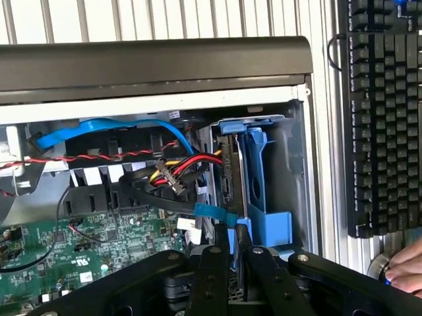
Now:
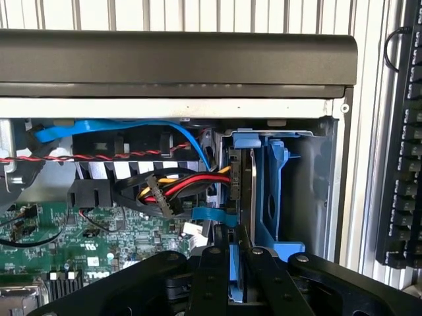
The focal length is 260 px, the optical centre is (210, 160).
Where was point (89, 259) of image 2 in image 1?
[81, 275]
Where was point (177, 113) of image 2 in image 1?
[172, 106]
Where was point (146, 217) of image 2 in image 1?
[137, 223]
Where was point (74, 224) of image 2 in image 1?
[63, 241]
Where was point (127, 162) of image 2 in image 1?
[121, 165]
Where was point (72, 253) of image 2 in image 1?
[63, 271]
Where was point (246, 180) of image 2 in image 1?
[235, 161]
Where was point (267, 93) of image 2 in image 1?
[245, 84]
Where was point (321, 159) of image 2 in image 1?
[293, 140]
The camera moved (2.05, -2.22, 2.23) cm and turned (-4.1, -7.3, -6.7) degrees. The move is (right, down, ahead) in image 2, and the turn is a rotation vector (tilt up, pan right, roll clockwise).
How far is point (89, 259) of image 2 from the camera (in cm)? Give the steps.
Same point in image 1: (81, 275)
Lens distortion: small
Without the rotation = (81, 275) rotated by (4.1, 7.3, 6.7) degrees = (112, 235)
Parallax in y = 235 − 259 = -24 px
Pixels from centre = 235 − 160 = 75 px
Depth = (focal length × move down − pixels from centre × move ahead) / parallax = (260 × (-2.22) − 75 × 2.23) / (-24) = (-577.2 − 167.25) / (-24) = -744.45 / (-24) = 31.0 cm
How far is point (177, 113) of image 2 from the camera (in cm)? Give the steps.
Same point in image 1: (172, 106)
Lens distortion: small
Without the rotation = (172, 106) rotated by (4.1, 7.3, 6.7) degrees = (213, 85)
Parallax in x = 213 − 177 = 36 px
Pixels from centre = 213 − 210 = 3 px
Depth = (focal length × move right − pixels from centre × move ahead) / parallax = (260 × 2.05 − 3 × 2.23) / 36 = (533 − 6.69) / 36 = 526.31 / 36 = 14.6 cm
